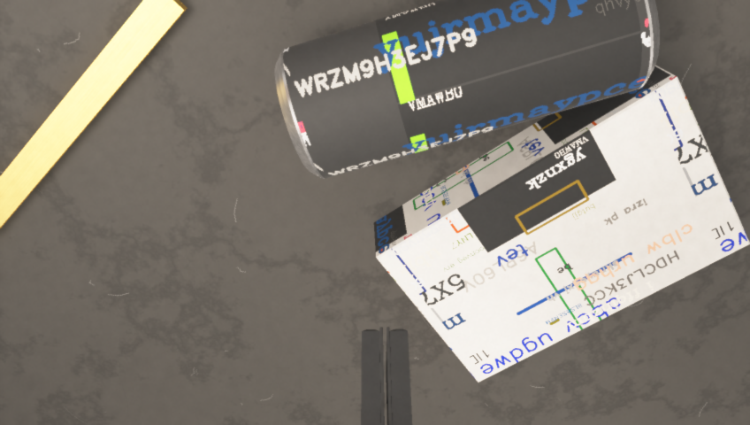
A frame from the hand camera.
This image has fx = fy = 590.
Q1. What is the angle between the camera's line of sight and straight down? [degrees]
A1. about 28 degrees

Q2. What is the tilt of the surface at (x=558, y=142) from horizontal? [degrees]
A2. about 89 degrees

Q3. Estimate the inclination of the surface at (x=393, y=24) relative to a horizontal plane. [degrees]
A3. about 73 degrees

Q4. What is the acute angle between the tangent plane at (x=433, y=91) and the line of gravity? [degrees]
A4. about 83 degrees

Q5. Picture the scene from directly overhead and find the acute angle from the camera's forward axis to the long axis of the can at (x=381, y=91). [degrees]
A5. about 77 degrees

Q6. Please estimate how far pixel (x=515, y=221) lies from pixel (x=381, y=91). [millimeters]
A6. about 88 mm

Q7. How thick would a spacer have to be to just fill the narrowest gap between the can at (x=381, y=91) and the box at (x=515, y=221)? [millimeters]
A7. about 5 mm

